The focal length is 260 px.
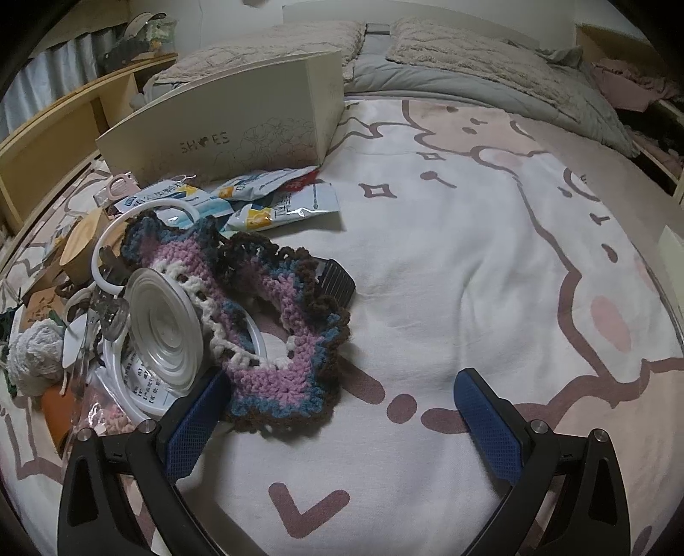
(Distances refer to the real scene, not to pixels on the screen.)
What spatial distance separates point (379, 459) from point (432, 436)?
0.023 metres

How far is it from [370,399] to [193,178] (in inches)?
9.68

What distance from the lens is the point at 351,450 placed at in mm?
88

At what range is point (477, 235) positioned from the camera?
0.531 ft

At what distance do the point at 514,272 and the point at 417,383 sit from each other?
0.320ft

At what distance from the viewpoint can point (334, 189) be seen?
198mm

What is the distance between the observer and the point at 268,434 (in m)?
0.093

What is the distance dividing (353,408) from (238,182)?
0.655 feet

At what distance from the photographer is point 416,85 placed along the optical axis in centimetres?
56.2

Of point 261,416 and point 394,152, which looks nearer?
point 261,416

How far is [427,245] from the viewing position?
15.7 cm

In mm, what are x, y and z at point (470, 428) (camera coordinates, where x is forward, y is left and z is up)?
(89, -51, -55)

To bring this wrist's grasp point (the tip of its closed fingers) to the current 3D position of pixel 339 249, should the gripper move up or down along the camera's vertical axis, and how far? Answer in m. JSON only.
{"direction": "up", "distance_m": 0.063}

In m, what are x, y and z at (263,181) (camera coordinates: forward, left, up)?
(0.180, 0.061, 0.085)

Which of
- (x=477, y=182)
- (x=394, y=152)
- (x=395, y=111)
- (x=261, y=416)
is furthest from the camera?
(x=395, y=111)

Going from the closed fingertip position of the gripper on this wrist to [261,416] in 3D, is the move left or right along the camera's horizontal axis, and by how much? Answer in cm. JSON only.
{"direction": "left", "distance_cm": 3.3}

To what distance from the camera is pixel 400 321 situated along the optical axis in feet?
0.412

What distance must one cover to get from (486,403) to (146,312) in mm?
149

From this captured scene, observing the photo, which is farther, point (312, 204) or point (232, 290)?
point (312, 204)

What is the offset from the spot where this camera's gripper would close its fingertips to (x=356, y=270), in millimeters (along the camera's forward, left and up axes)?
(18, -6, 50)

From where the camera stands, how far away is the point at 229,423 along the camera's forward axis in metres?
0.094

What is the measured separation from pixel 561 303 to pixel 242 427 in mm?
186

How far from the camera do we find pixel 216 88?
165 millimetres

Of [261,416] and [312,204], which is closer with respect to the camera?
[261,416]

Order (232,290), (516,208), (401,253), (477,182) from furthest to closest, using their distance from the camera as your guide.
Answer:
(477,182), (516,208), (401,253), (232,290)

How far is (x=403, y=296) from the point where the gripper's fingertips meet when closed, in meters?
0.047

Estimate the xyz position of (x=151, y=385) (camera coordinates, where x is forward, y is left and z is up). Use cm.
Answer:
(9.3, 9.0, -4.2)
